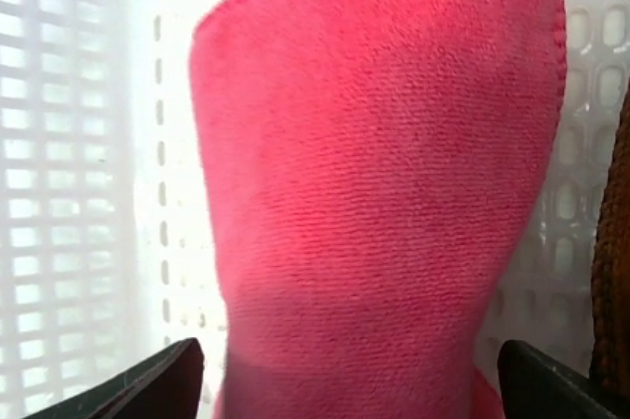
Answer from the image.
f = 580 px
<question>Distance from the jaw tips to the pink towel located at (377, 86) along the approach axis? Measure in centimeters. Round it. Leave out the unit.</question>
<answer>2</answer>
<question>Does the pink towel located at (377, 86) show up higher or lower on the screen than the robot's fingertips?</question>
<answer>higher</answer>
